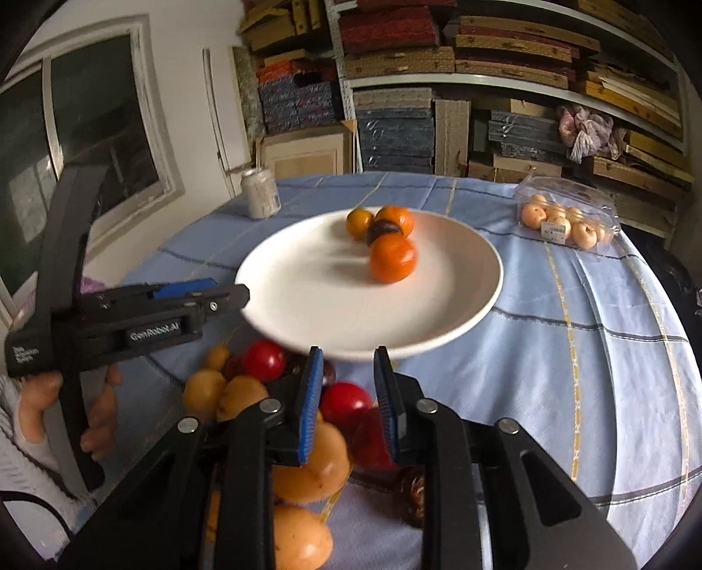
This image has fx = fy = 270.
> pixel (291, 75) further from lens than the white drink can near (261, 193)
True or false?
true
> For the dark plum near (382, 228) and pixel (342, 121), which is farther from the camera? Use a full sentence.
In this photo, of the dark plum near (382, 228) and pixel (342, 121), the more distant one is pixel (342, 121).
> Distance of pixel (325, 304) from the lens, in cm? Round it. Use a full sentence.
Pixel (325, 304) appears at a camera distance of 26 cm.
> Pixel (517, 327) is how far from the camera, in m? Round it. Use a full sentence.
Along the camera's viewing axis, pixel (517, 327) is 0.20 m out.
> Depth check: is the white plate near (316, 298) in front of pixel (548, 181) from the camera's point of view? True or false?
true
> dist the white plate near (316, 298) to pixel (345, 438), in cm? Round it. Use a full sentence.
The white plate near (316, 298) and pixel (345, 438) are 15 cm apart.
